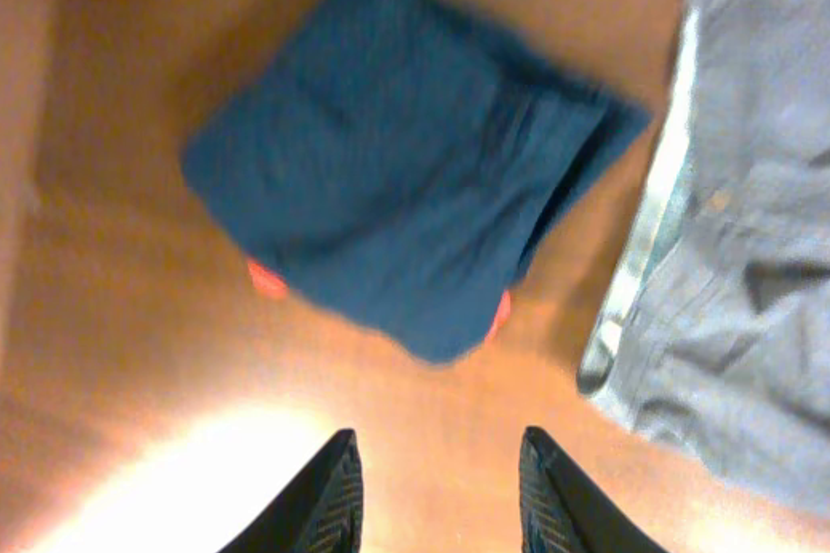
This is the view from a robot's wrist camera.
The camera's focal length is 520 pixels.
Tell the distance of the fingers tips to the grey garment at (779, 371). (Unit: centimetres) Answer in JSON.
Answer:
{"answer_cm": 39.5}
